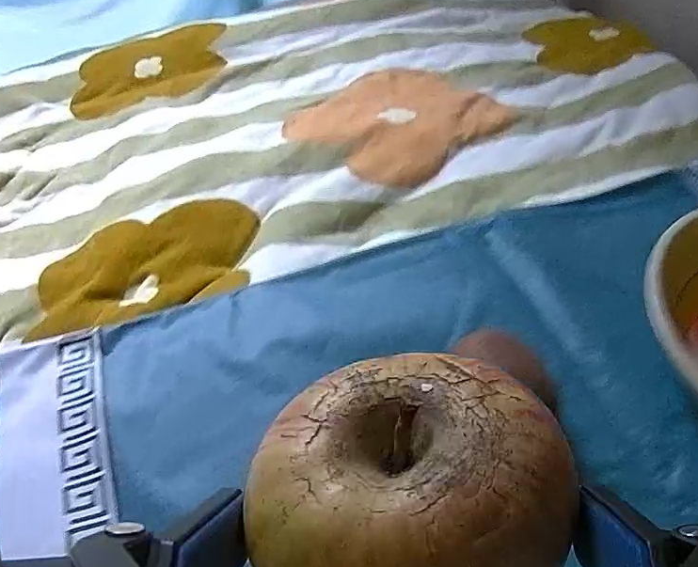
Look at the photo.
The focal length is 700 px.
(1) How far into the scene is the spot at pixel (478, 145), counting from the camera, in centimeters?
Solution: It's 84.4 centimeters away.
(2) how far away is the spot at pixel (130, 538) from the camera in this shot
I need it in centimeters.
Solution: I'd say 10.6 centimeters.
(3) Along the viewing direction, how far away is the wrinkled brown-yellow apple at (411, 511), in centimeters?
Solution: It's 11.3 centimeters away.
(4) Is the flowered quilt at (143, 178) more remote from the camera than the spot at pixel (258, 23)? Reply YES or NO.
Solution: NO.
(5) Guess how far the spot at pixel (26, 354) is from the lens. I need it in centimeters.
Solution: That's 36.5 centimeters.
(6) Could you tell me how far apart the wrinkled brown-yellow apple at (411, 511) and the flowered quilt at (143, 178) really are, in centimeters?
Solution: ~79.4 centimeters
